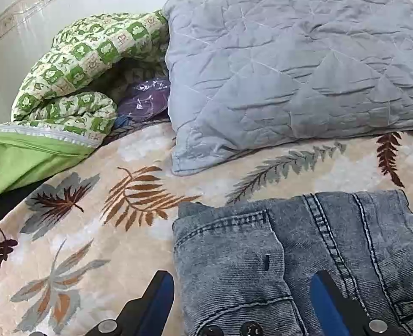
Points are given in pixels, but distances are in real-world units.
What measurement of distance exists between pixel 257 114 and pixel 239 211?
0.194 meters

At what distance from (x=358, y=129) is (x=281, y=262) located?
11.86 inches

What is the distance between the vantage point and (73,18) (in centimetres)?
69.4

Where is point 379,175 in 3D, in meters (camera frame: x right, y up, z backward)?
(0.244, -0.002, -0.309)

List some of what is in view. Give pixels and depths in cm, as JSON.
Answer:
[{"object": "leaf-patterned blanket", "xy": [72, 256], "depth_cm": 30.4}, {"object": "quilted grey pillow", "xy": [304, 65], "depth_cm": 35.5}, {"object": "pants", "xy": [304, 277], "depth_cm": 16.9}, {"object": "green checked quilt", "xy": [81, 74], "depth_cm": 45.9}]

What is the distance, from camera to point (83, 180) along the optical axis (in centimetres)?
44.9

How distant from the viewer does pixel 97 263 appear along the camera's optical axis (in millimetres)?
281

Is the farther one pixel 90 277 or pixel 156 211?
pixel 156 211

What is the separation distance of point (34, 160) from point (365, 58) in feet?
1.932

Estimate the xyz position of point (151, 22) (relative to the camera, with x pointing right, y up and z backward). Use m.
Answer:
(-0.127, 0.320, -0.496)

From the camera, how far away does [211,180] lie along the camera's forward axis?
1.239 ft

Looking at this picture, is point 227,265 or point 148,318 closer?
point 148,318

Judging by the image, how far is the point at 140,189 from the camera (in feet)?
1.276

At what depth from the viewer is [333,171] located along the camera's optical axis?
337 millimetres

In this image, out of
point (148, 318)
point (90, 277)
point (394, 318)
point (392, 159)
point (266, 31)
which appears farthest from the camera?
point (266, 31)

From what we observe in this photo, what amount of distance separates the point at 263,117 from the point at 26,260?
0.427m

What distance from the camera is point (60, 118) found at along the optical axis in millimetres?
456

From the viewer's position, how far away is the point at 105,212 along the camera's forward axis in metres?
0.362
